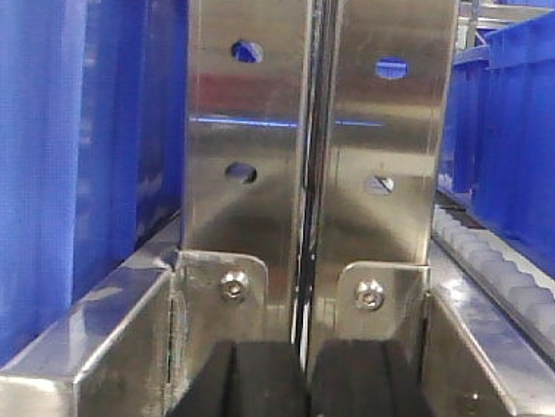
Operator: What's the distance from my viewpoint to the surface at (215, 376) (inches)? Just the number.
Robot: 3.9
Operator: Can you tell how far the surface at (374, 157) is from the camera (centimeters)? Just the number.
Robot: 27.7
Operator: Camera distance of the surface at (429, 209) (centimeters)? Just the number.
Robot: 29.7
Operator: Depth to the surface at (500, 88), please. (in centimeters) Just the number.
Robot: 56.9
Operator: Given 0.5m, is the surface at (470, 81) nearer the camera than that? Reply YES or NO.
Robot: NO
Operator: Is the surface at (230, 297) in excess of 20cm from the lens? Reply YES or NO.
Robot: YES
